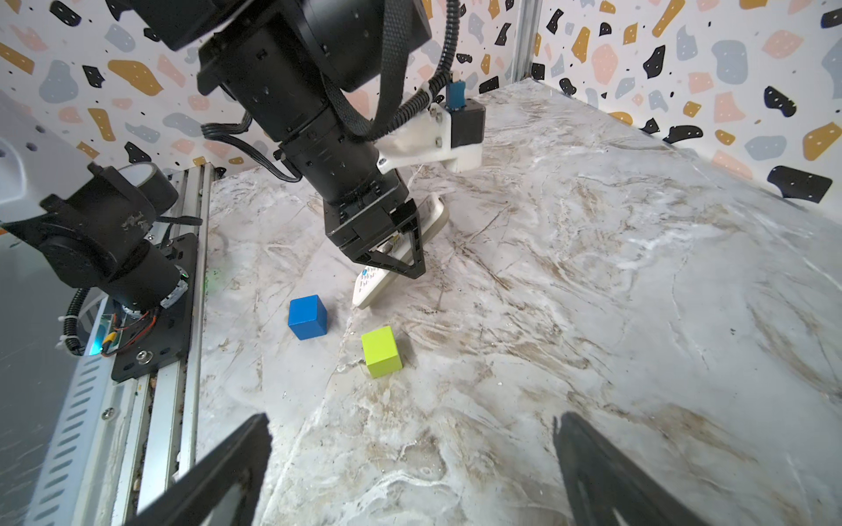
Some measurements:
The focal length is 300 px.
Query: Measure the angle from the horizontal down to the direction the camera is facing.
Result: 49 deg
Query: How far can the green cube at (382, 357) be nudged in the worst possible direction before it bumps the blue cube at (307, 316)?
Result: 5 cm
